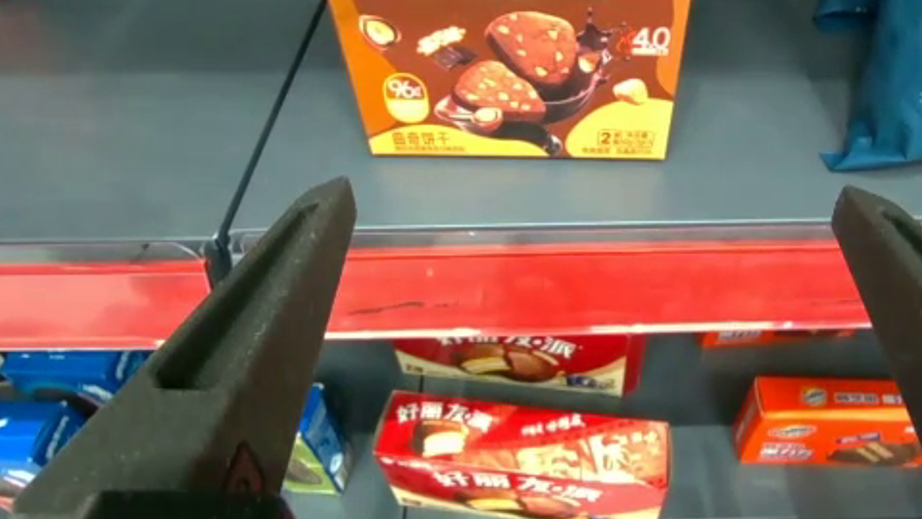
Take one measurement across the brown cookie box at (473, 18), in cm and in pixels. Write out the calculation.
Actual size ≈ 13.2 cm
Opposite edges: (333, 18), (686, 18)
Size in the image = 686 - 333 = 353 px
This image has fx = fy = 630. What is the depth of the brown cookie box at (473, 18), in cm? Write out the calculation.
Distance = focal length * actual size / size in the image = 630 * 13.2 / 353 = 23.6 cm
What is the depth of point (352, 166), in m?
0.291
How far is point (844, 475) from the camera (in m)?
0.574
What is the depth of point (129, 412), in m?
0.070
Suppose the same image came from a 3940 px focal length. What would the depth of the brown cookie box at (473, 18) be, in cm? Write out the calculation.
Distance = focal length * actual size / size in the image = 3940 * 13.2 / 353 = 147.3 cm
